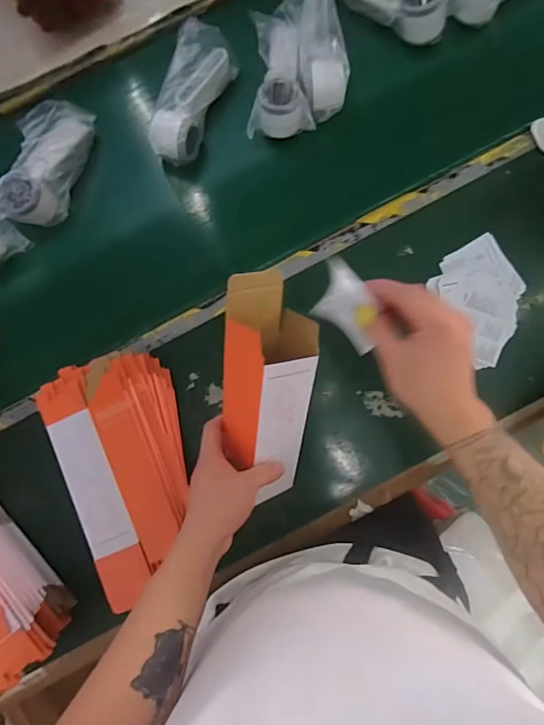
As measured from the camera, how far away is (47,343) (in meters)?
0.677

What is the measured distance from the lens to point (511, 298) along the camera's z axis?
2.007ft

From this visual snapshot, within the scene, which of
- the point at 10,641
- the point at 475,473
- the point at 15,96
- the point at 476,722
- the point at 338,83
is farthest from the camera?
the point at 15,96

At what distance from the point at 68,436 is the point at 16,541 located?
0.153m

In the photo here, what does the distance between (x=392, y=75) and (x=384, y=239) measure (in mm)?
276

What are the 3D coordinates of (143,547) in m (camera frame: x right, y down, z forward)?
(-0.157, 0.226, 0.566)

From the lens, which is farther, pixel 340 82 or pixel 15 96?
pixel 15 96

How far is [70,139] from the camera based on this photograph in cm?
63.9

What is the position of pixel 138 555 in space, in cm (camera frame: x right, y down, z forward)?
(-16.3, 23.6, 56.7)

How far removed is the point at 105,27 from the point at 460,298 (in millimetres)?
652

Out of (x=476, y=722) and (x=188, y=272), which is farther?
(x=188, y=272)

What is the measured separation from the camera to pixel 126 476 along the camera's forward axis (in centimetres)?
56.8

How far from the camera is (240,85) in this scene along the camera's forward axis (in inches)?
27.20

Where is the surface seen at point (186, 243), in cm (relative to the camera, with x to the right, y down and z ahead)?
(-14.3, -19.9, 77.5)

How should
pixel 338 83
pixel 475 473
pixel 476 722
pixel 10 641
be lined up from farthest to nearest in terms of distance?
pixel 338 83 → pixel 10 641 → pixel 475 473 → pixel 476 722

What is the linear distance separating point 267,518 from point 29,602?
29.7 centimetres

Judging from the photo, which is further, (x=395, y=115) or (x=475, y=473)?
(x=395, y=115)

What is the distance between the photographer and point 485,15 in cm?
63.6

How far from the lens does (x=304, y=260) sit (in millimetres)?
645

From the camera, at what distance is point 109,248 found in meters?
0.730

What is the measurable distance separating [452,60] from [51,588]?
36.05 inches

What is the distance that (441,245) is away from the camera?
2.071 feet

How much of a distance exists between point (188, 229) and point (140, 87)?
213 millimetres
